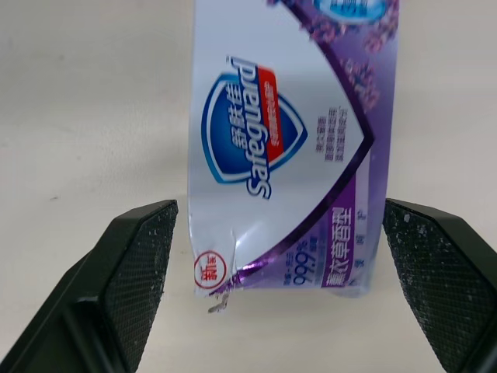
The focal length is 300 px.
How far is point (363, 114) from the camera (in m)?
0.093
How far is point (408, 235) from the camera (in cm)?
8.5
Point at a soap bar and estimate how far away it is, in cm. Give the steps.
Position in the image: (292, 100)
Edges: (190, 145), (388, 150)
Size in pixels = sqrt((388 - 190)**2 + (150 - 145)**2) = 198 px
True size ~ 6.2 cm
Distance from the camera = focal length * true size / size in pixels = 300 * 6.2 / 198 = 9.4 cm
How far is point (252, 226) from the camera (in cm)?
9.5
